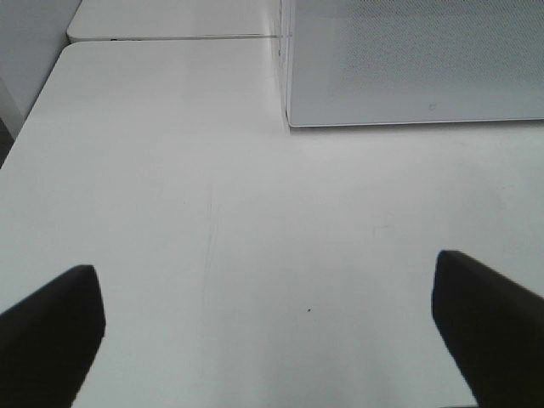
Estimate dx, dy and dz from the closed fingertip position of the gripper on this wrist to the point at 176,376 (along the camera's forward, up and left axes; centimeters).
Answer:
(22.1, -12.3, 7.6)

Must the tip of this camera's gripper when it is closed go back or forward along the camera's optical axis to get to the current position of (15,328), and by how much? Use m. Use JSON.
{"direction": "back", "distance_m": 0.036}

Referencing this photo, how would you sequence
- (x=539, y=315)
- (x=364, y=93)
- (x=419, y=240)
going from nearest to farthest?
(x=539, y=315) < (x=419, y=240) < (x=364, y=93)

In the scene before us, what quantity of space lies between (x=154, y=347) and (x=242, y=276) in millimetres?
98

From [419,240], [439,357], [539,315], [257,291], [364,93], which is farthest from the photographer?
[364,93]

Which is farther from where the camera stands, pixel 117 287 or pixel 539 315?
pixel 117 287

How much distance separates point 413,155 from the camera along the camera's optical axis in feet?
1.656

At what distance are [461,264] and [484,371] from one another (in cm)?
2.5

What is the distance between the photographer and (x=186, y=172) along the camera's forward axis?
0.495 meters

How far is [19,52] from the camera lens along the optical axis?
22.41 inches

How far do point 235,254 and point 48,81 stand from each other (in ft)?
1.395

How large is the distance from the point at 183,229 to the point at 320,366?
0.192 metres

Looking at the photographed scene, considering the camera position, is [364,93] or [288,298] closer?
[288,298]

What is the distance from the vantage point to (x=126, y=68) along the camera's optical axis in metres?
0.647

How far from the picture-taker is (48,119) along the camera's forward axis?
1.864 feet

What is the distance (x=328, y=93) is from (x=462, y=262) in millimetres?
400

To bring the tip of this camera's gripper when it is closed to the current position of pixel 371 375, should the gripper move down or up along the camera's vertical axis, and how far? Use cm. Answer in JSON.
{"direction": "down", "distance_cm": 12.1}

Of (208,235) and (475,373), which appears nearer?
(475,373)

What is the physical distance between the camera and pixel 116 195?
1.559 ft

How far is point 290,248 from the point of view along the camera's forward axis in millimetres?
422

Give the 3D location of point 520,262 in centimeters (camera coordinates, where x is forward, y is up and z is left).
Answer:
(40.5, -7.3, -23.9)

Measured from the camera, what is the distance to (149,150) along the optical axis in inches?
20.61

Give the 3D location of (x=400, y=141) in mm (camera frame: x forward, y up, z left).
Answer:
(522, 54, -162)

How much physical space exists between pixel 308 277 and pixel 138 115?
33.1cm

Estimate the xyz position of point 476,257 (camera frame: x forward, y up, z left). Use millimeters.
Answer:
(410, -69, -200)

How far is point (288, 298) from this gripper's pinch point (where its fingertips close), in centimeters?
27.4

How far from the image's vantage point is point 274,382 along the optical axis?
0.337 meters
